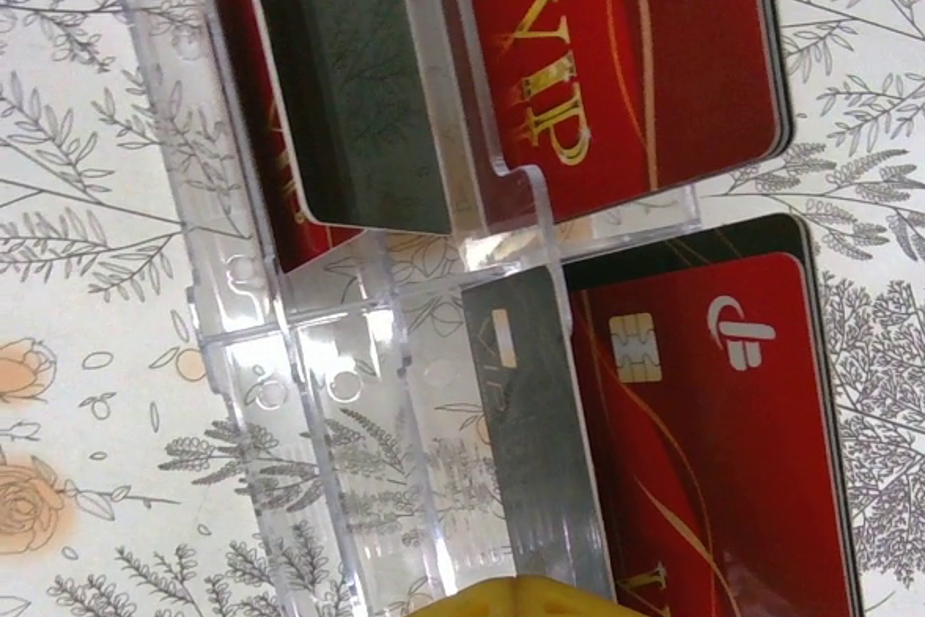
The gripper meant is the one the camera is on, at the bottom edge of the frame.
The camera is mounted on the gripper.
Measured along the approach axis, the fingertips are short of the glossy red card @ 634,96 by 2.6cm.
Seen from the wrist camera, the glossy red card @ 634,96 is offset from the fingertips by 1.7cm right.
The gripper-frame vertical offset from the gripper line to the glossy red card @ 634,96 comes out to 7.0cm up.
